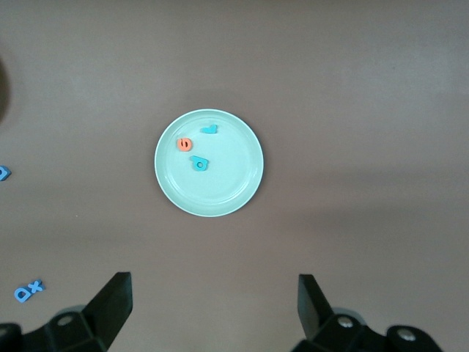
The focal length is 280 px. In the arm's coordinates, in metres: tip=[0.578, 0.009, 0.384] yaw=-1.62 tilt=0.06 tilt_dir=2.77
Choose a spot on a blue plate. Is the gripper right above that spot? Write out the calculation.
Blue plate: pixel (212, 187)
Going straight down, the gripper lands at: (232, 174)
Offset right in the picture ≈ -0.038 m
Offset up in the picture ≈ -0.025 m
Picture right, in the arm's axes = (cos(yaw), sin(yaw)) = (cos(-1.62), sin(-1.62)) = (-0.049, -0.999)
Picture up, in the arm's axes = (-sin(yaw), cos(yaw)) = (0.999, -0.049)
Move = offset right × picture right + offset up × picture up = -0.038 × (-0.049, -0.999) + (-0.025) × (0.999, -0.049) = (-0.023, 0.039) m
Goal = tip + move = (0.578, 0.009) + (-0.023, 0.039) = (0.555, 0.048) m
Length of the move = √((-0.023)² + 0.039²) = 0.045 m
Lined up (within 0.02 m)? 0.045 ≥ 0.02, so no
